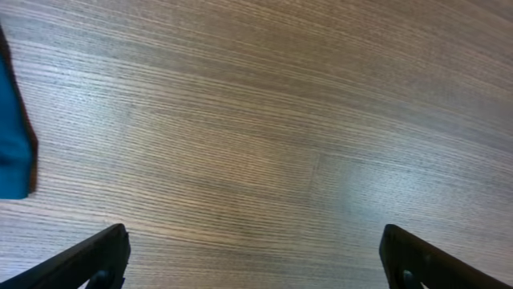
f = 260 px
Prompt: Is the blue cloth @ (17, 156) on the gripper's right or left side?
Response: left

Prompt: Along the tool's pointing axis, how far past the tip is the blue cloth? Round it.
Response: 3 inches

